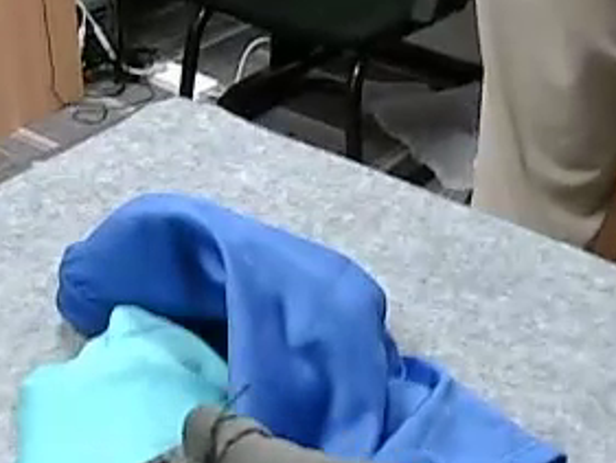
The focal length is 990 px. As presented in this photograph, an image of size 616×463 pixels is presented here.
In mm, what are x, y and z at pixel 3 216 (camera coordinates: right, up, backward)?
(-194, 10, -627)

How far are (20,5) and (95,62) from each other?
321mm

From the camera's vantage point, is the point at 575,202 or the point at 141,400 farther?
the point at 575,202

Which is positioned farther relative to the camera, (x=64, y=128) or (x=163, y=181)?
(x=64, y=128)

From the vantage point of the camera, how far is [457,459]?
417 mm

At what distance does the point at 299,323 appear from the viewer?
0.41m

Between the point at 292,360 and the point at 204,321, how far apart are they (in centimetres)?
7.1

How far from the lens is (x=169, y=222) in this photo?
44.2 cm

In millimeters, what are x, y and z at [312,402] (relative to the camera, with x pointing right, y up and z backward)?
(2, -70, -402)

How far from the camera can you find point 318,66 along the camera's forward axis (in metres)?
2.14

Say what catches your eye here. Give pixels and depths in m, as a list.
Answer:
- cyan shirt (104, 422): 0.407 m

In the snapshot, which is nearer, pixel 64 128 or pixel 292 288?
pixel 292 288

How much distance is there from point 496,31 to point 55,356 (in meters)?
0.48

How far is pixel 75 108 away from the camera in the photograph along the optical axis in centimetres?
219.8

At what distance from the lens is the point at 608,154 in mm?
862

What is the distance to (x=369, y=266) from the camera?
57.1cm

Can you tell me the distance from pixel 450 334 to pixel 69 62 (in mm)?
1818

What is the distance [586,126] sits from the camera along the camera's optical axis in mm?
836
